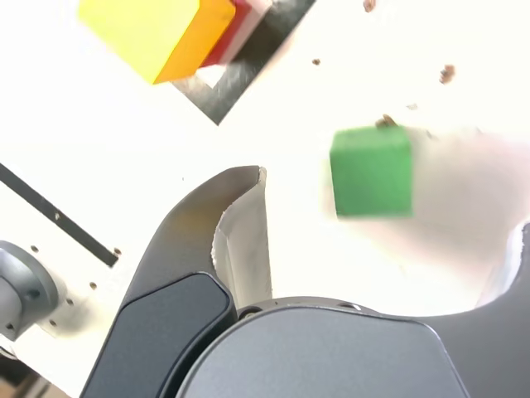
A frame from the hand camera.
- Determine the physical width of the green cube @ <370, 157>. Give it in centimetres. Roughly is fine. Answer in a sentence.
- A gripper closing on the green cube @ <370, 157> needs an opening of about 4 cm.
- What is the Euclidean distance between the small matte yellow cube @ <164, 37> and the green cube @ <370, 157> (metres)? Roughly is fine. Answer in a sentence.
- The small matte yellow cube @ <164, 37> and the green cube @ <370, 157> are 0.11 m apart.
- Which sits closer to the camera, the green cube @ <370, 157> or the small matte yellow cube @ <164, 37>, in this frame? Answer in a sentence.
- In the comparison between the green cube @ <370, 157> and the small matte yellow cube @ <164, 37>, the closer to the camera is the small matte yellow cube.
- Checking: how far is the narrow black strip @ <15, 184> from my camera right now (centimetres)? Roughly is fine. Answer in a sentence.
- The narrow black strip @ <15, 184> appears at a camera distance of 30 cm.
